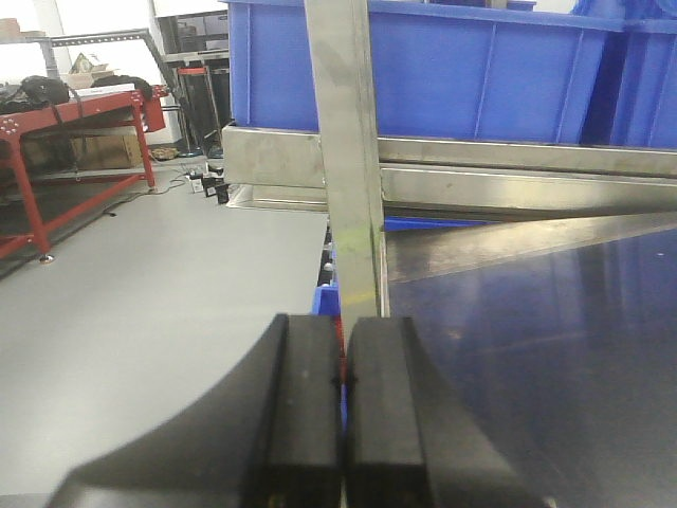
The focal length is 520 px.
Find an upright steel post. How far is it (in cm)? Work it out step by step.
Pixel: (350, 160)
Endpoints: (325, 169), (377, 165)
Size in the image = √((377 − 325)² + (169 − 165)²) = 52 px
Real size ≈ 6.0 cm
Depth = focal length × real size / size in the image = 520 × 6.0 / 52 = 60.0 cm
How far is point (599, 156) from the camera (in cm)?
63.2
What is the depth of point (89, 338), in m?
1.922
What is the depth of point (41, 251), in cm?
277.2
